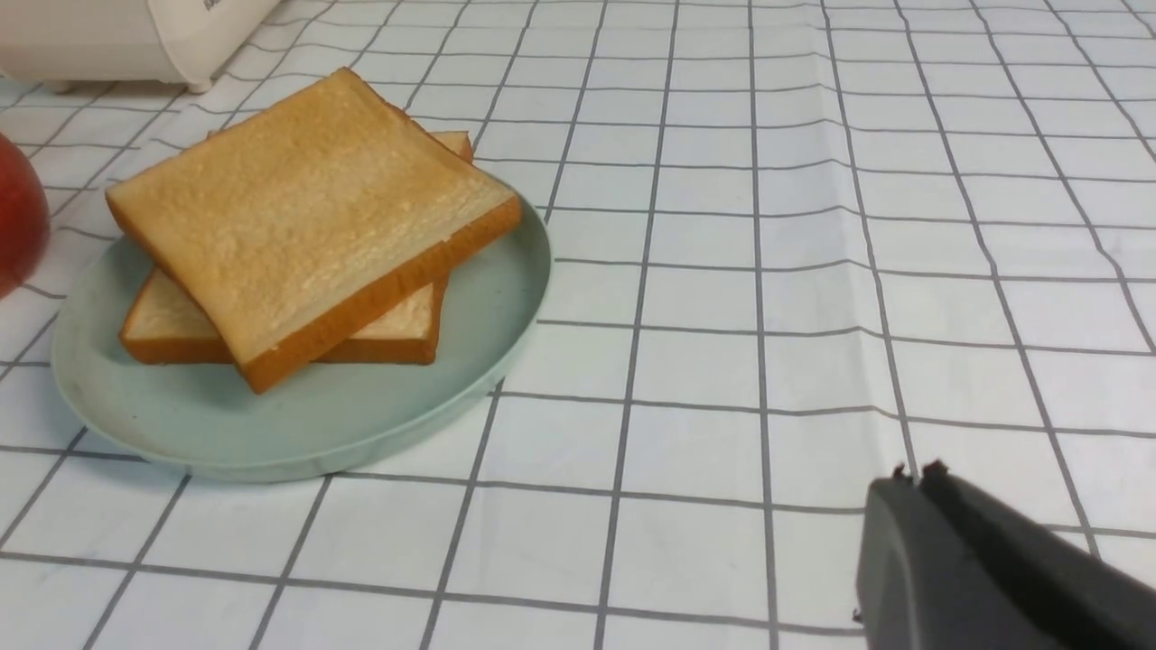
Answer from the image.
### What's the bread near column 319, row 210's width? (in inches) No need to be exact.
4in.

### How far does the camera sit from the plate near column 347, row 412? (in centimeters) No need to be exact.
29cm.

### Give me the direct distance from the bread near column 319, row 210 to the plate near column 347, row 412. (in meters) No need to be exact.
0.08m.

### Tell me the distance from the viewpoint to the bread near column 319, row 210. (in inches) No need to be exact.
12in.

